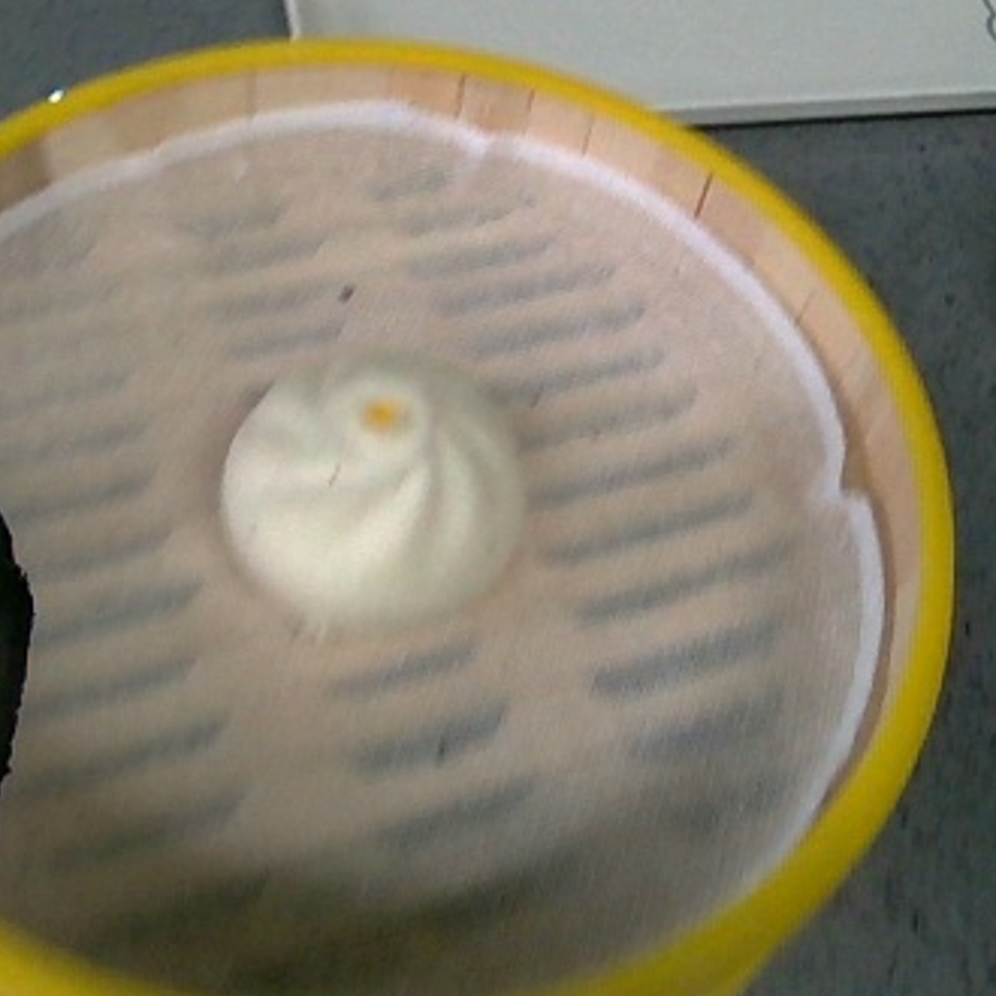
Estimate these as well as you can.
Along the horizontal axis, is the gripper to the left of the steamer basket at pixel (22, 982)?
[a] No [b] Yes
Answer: a
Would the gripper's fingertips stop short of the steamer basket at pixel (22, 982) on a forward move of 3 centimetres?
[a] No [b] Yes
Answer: a
